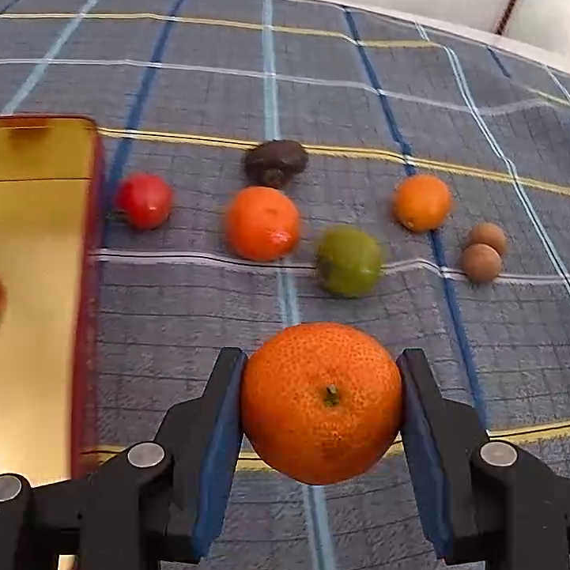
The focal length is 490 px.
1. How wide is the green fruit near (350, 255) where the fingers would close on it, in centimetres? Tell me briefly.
I'd estimate 3.3 cm.
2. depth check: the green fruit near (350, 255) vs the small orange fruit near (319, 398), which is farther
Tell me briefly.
The green fruit is further away.
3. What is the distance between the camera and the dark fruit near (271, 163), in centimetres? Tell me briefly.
Close to 29.0 cm.
